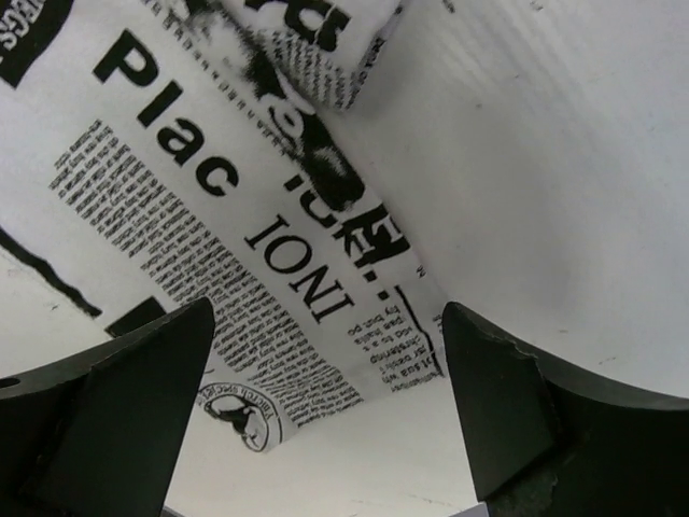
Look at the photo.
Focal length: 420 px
Estimate the distance from the camera to the spot at x=586, y=172.
a: 12.8 cm b: 6.6 cm
a
Distance of the leg hem at x=269, y=281 from the lens?
a: 16.4 cm b: 10.4 cm c: 6.6 cm
a
Distance of the spot at x=244, y=72 from camera < 6 cm?
a: Yes b: No
b
Is the spot at x=120, y=360 farther from the camera than the spot at x=109, y=177?
a: Yes b: No
b
Which lies at a shorter distance from the camera: the spot at x=180, y=259 or the spot at x=415, y=417?
a: the spot at x=180, y=259 b: the spot at x=415, y=417
a
